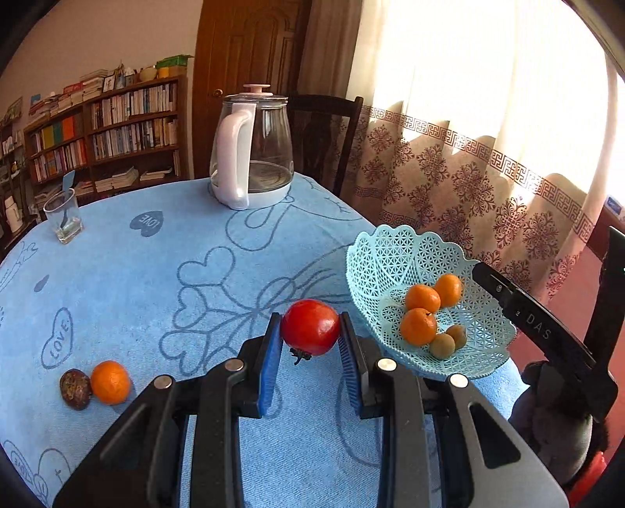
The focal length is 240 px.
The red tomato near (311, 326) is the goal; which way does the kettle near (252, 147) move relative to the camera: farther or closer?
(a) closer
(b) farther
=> a
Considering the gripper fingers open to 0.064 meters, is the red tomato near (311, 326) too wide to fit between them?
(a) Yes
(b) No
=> b
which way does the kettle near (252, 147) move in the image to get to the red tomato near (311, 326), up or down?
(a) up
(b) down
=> b
